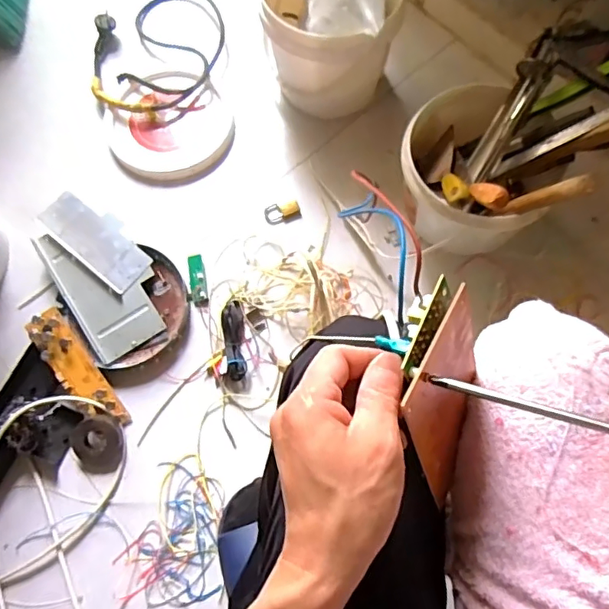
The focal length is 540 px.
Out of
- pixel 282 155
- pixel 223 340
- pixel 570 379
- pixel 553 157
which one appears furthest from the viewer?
pixel 282 155

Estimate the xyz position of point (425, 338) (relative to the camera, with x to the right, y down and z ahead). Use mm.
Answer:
(75, 21, 335)

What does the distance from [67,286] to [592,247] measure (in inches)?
33.08

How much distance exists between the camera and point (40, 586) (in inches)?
29.79

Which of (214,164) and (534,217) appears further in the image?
(214,164)

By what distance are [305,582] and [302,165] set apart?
2.496ft

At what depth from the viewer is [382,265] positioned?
87.6 cm

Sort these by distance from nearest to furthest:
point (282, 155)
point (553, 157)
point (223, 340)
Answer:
point (553, 157) < point (223, 340) < point (282, 155)

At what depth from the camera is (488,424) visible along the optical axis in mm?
399

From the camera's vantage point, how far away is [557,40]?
75.0 cm

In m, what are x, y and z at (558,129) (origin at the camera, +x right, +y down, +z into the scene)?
(0.350, -0.240, 0.731)

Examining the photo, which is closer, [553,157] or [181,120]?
[553,157]

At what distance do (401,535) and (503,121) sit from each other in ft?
2.003

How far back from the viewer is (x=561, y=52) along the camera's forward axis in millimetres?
750

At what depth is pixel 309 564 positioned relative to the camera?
280 mm

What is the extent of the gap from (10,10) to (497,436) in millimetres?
1129

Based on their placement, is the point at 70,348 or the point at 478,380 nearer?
the point at 478,380

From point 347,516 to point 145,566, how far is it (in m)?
0.593

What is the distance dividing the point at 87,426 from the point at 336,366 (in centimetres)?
60.5

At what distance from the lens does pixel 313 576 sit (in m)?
0.277

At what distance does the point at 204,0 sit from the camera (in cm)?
102.8

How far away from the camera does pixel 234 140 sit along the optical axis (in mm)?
964

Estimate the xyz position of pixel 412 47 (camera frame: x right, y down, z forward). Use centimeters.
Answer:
(20.4, -48.6, 100.4)
